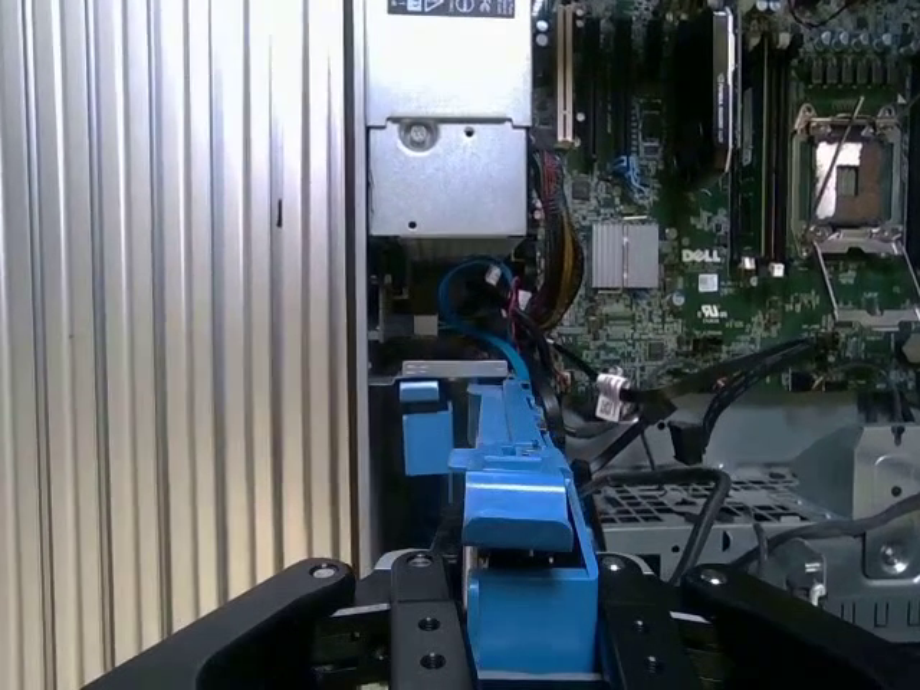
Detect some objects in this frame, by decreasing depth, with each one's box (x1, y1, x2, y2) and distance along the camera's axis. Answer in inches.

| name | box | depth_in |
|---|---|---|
| green motherboard | [555, 0, 920, 390] | 14.9 |
| cpu processor | [791, 104, 904, 252] | 14.9 |
| black cable | [565, 420, 620, 440] | 14.7 |
| black cable | [621, 338, 816, 421] | 14.7 |
| black cable | [589, 418, 650, 476] | 14.3 |
| blue cable | [610, 155, 647, 194] | 14.1 |
| black cable | [510, 308, 553, 374] | 11.7 |
| black cable | [523, 354, 566, 453] | 11.3 |
| blue cable | [438, 259, 530, 381] | 11.1 |
| black cable | [730, 493, 920, 569] | 10.6 |
| black cable | [746, 507, 769, 578] | 10.0 |
| black cable | [703, 342, 814, 438] | 9.5 |
| silver metal power supply | [365, 0, 532, 243] | 8.7 |

